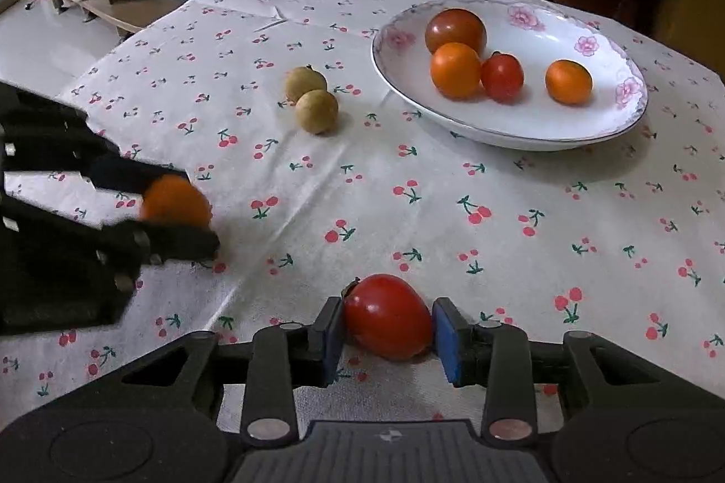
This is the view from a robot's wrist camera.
For the flowered white plate versus the red tomato at 388,317, closer to the camera is the red tomato.
The width of the red tomato at 388,317 is 2.6 cm.
